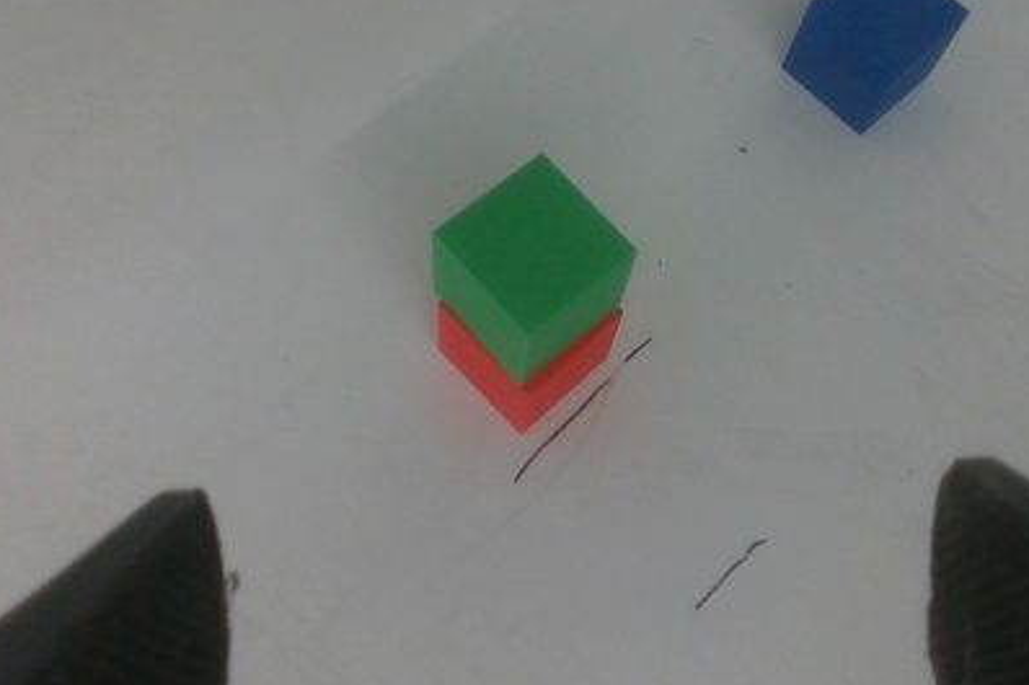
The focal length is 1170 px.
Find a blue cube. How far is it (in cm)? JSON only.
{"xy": [885, 19], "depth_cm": 51.9}
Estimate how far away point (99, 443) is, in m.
0.470
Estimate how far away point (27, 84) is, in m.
0.546
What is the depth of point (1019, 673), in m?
0.100
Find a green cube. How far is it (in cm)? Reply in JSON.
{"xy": [533, 257], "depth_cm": 37.7}
